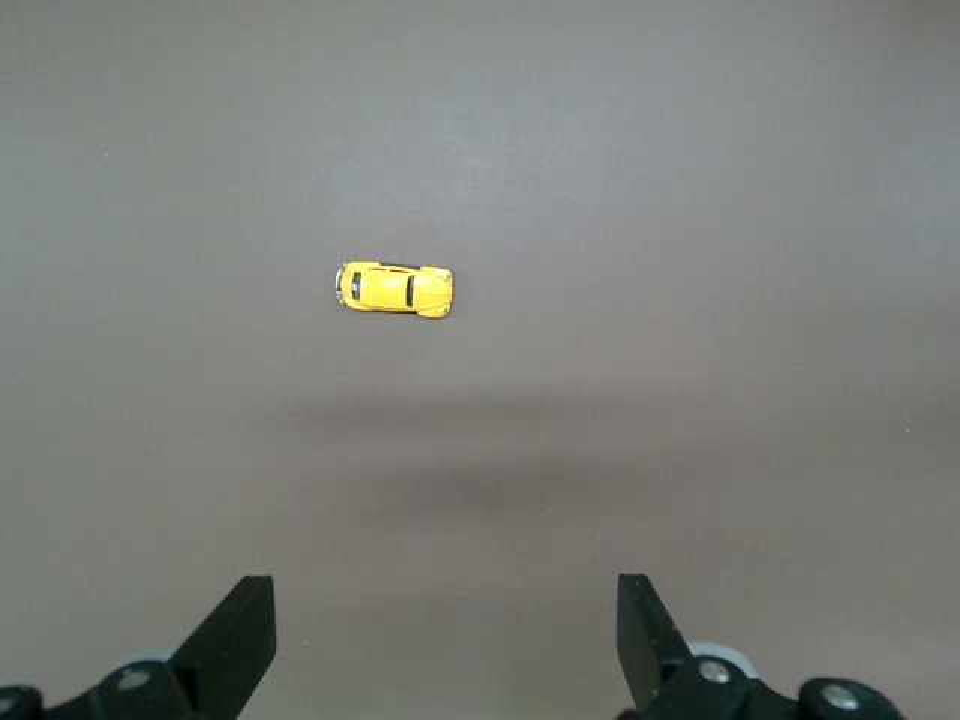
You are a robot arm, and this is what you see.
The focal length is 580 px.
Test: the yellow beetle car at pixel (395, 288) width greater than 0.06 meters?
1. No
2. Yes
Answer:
1
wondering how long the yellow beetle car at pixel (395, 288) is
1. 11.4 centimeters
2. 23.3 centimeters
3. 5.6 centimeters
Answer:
1
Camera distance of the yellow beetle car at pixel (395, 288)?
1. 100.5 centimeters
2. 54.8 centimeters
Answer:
2
